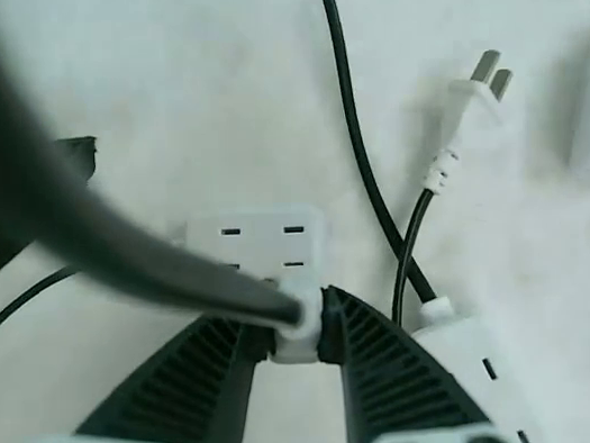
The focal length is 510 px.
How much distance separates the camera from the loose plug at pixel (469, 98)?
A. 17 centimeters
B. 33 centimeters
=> A
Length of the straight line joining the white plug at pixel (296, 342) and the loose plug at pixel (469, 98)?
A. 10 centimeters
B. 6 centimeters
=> A
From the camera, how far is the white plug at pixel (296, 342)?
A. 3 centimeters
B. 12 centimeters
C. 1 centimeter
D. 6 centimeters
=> B
